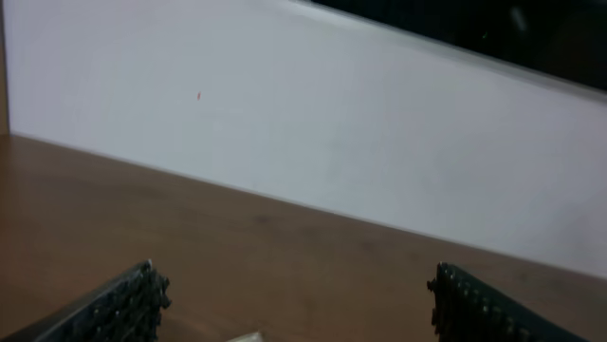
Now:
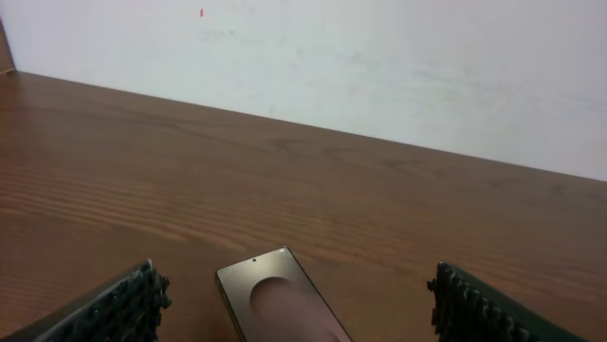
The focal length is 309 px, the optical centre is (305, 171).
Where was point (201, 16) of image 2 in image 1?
[198, 97]
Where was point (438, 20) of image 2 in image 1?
[408, 119]
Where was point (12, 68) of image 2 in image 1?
[6, 132]
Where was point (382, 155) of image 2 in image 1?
[358, 236]
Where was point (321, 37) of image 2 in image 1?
[306, 125]
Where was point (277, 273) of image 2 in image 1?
out of view
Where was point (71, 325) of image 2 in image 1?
on the gripper
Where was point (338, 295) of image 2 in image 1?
out of view
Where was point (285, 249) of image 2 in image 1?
[258, 335]
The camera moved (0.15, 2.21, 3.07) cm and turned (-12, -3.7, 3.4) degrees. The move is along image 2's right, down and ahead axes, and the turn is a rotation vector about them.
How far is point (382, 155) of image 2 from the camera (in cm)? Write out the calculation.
In image 1: (358, 236)
Lens distortion: small
Corrected for the turn = (358, 236) rotated by (12, 3.7, -3.4) degrees = (379, 167)
Shift in y = 167 - 155 = 12 px
Pixels from centre = 167 - 171 = -4 px
Depth = (focal length * move down - pixels from centre * move ahead) / shift = (309 * 2.21 - (-4) * 3.07) / 12 = (682.89 - (-12.28)) / 12 = 695.17 / 12 = 57.9 cm
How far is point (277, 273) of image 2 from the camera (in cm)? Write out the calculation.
In image 1: out of view, so can't triangulate
Depth ~ 29.0 cm
